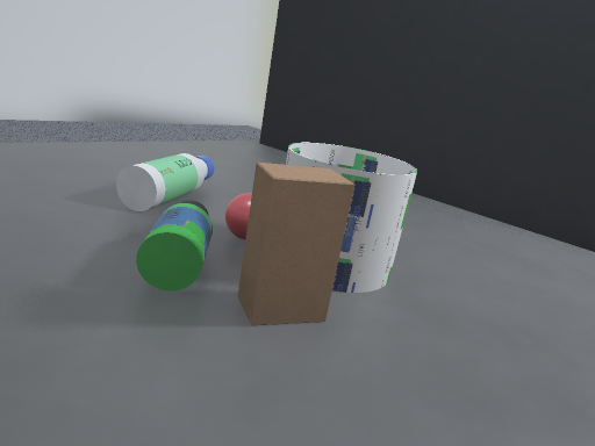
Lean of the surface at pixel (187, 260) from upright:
0°
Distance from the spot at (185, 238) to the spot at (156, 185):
6.0 inches
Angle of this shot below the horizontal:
19°
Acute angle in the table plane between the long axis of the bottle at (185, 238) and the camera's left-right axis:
86°
